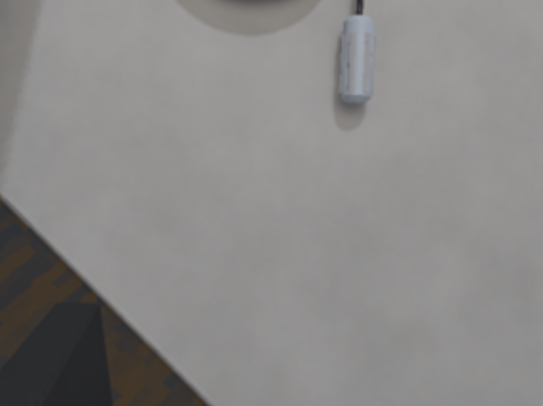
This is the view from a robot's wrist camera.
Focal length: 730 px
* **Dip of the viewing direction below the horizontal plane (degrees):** 80 deg
